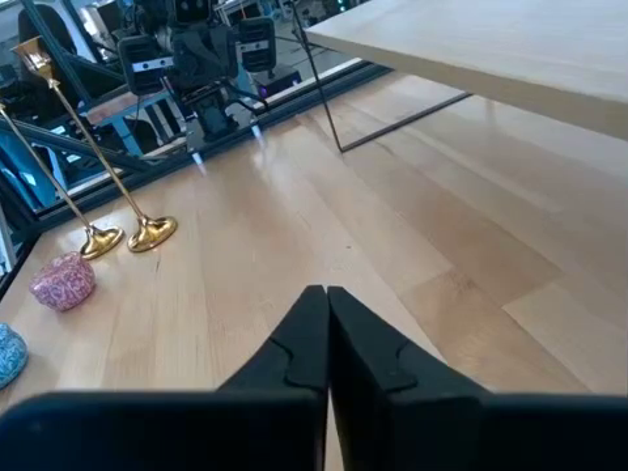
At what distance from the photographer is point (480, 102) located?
0.51 meters

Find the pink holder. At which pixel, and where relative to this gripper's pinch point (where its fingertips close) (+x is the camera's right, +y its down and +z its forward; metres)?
(64, 280), offset (-0.265, 0.029, 0.319)

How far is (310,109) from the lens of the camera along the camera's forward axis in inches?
28.26

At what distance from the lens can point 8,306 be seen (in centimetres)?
50.5

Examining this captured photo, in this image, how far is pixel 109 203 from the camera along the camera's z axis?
0.68 m

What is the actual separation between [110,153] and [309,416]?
722mm

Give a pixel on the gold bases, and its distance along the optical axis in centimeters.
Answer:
(151,233), 50.7 centimeters

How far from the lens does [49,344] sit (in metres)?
0.40

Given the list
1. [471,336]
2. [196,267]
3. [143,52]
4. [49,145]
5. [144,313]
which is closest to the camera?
[471,336]

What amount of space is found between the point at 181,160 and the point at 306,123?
21.7 centimetres

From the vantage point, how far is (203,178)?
62.8 cm

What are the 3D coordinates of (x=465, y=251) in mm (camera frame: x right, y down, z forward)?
(110, 12, 318)

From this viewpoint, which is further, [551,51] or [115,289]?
[115,289]

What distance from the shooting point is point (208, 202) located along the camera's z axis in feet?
1.80

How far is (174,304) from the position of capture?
1.271 feet

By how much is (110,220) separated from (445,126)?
1.588 ft

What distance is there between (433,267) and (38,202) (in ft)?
2.29

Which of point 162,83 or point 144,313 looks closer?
point 144,313

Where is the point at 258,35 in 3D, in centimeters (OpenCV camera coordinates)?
(-7.1, -25.2, 53.2)
